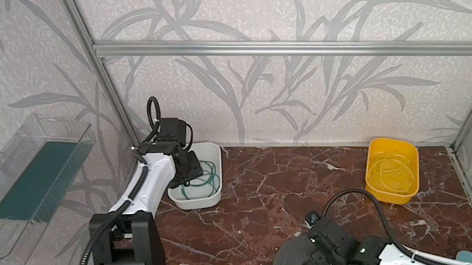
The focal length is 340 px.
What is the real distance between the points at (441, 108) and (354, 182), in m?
0.402
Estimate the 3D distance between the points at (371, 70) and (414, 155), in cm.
32.7
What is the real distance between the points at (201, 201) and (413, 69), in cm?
78.5
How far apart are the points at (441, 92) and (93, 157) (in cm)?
112.6
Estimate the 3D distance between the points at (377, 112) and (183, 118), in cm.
68.8
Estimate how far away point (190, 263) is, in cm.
94.5
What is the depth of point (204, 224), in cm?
102.8
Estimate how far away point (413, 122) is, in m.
1.217
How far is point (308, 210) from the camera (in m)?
1.064
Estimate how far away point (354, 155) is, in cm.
121.9
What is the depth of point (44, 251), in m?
0.806
